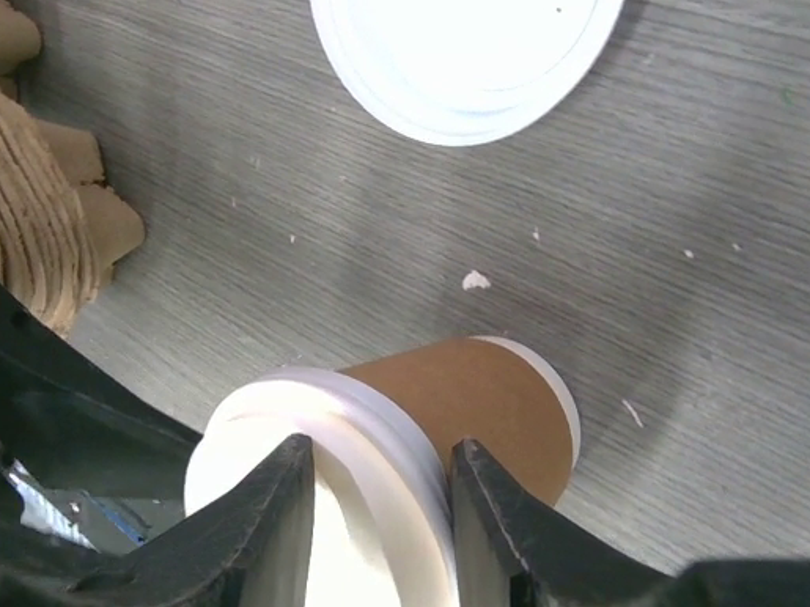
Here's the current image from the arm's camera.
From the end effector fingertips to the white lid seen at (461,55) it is 12.0 cm.
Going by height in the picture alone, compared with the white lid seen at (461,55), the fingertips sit lower.
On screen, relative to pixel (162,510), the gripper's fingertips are higher.
